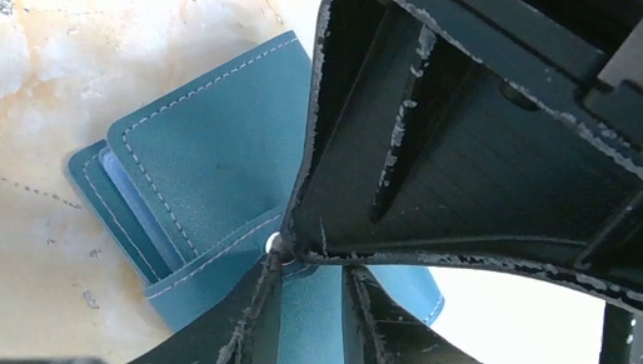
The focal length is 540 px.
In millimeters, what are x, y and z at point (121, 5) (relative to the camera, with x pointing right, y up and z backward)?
(-60, 53, -161)

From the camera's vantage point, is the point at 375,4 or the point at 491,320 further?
the point at 491,320

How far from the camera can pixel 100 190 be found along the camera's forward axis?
0.147 metres

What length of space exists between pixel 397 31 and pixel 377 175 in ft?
0.097

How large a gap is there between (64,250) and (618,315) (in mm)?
242

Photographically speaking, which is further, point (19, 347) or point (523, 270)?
point (19, 347)

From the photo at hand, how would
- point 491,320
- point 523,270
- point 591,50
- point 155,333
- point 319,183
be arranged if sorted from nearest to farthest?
point 591,50, point 523,270, point 319,183, point 155,333, point 491,320

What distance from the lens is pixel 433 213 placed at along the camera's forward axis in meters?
0.107

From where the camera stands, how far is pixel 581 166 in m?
0.084

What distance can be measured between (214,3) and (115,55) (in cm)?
3.7

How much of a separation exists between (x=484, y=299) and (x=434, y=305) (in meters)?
0.047

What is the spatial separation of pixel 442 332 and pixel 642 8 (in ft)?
0.528

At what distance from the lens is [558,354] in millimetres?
234

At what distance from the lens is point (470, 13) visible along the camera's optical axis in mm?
77

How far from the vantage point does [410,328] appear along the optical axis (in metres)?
0.094

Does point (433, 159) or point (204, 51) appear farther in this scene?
point (204, 51)

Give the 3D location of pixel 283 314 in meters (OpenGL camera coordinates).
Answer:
(-0.010, -0.036, -0.146)

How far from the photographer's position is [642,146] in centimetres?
6.2

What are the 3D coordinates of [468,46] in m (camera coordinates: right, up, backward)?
(0.021, 0.019, -0.078)

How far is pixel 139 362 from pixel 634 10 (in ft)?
0.265

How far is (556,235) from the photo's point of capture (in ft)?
0.293

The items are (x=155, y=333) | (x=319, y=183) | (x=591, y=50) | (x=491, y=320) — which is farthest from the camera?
(x=491, y=320)

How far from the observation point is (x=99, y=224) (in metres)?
0.152
